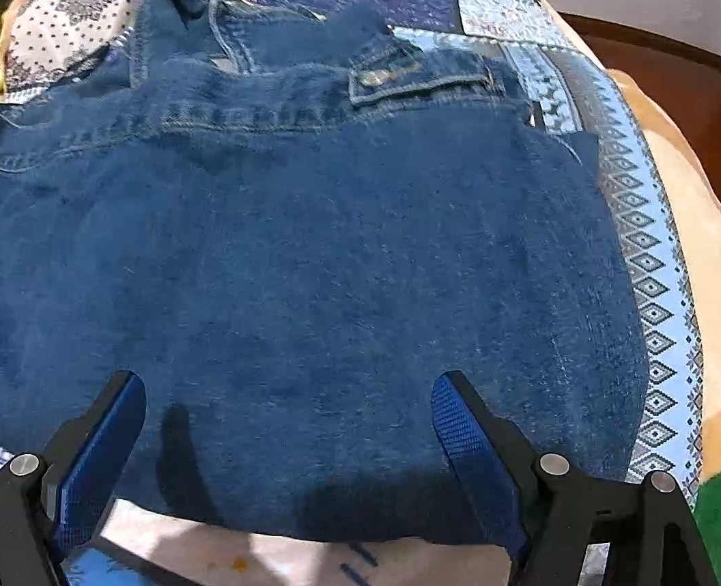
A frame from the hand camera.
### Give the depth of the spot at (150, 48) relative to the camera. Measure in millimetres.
206

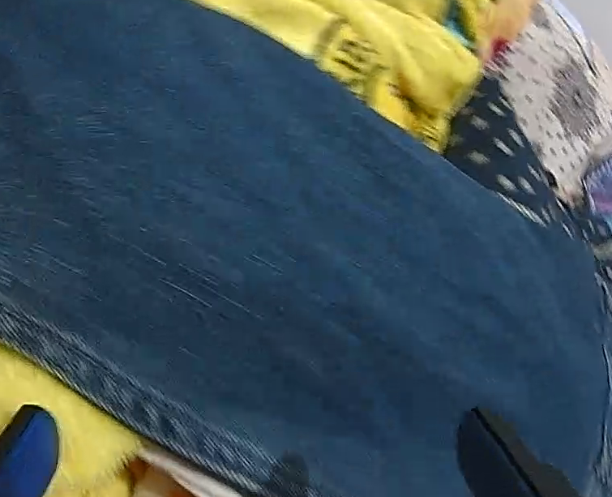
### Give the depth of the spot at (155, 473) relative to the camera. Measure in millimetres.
119

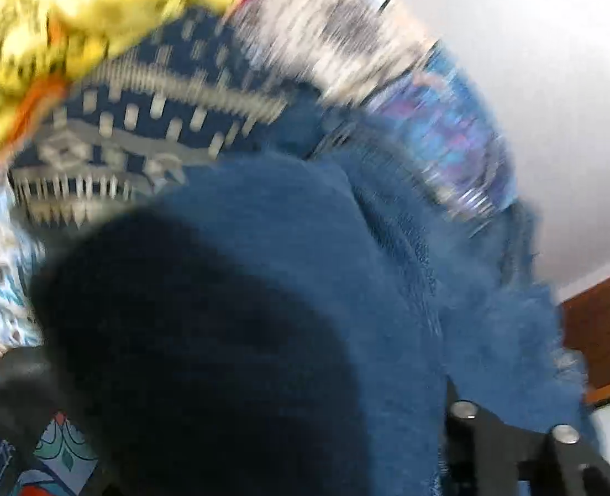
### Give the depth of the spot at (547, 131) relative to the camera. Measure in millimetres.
1171

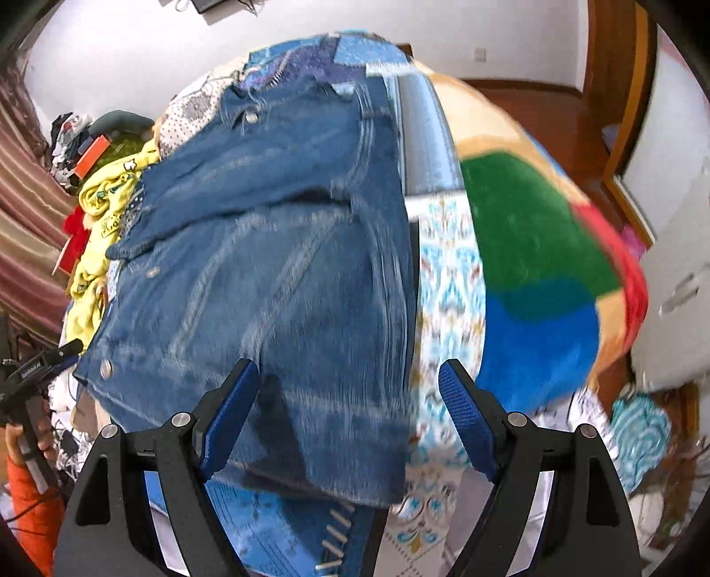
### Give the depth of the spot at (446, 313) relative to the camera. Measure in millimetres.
162

